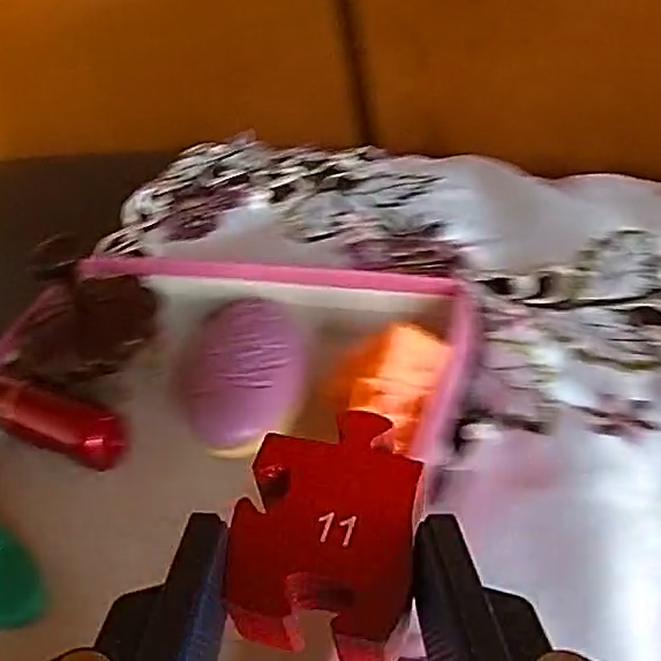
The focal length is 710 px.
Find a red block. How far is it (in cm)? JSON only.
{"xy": [325, 541], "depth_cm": 11.2}
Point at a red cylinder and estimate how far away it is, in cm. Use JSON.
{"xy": [57, 422], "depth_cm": 25.0}
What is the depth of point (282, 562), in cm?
11.1
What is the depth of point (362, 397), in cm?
21.4
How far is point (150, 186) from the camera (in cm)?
43.2
